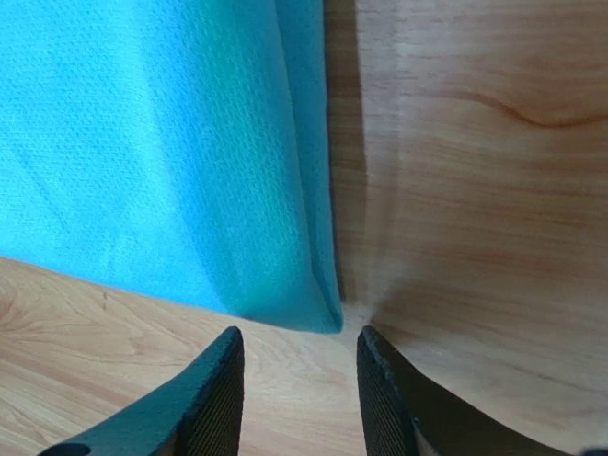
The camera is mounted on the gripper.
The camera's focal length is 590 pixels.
Operator: How far does the spot at pixel (170, 70) lie from the point of view of this shot? Answer in centimeters. Tell me briefly.
Robot: Its depth is about 10.2 cm.
Operator: Where along the depth axis is the spot at pixel (332, 103), counting from the camera? Answer in centimeters. Tell me briefly.
Robot: Somewhere near 12.2 cm.
Operator: Estimate how far from the lens the spot at pixel (226, 273) is. Answer in centimeters. Tell me briefly.
Robot: About 12.8 cm from the camera.
Operator: Depth-wise, how much farther is the spot at pixel (65, 290) than the spot at pixel (558, 313)? Answer in centimeters. Tell me briefly.
Robot: Roughly 8.8 cm.
Operator: What's the range from the camera to the spot at pixel (270, 406)? Answer in centimeters. Tell me briefly.
Robot: I'd estimate 18.3 cm.
